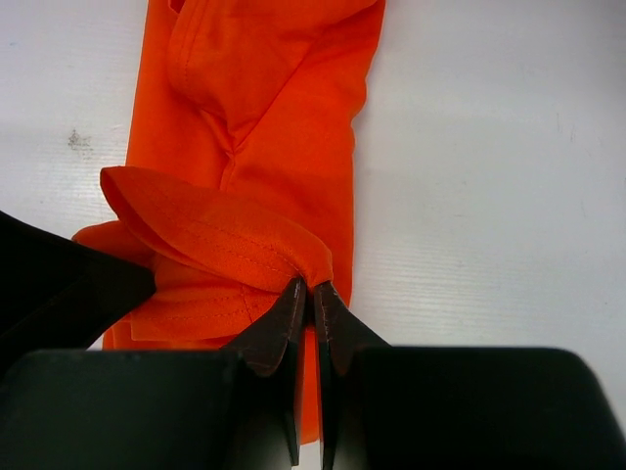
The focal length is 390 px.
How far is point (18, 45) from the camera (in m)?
0.27
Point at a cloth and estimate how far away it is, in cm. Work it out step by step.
Pixel: (209, 168)
Edge pixels: (127, 160), (352, 186)
Apparent span = sqrt((352 - 127)**2 + (186 - 160)**2) = 226 px
Real span ~ 14.9 cm
Depth = focal length * real span / apparent span = 390 * 14.9 / 226 = 25.7 cm
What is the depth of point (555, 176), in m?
0.27
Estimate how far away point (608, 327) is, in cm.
25.6
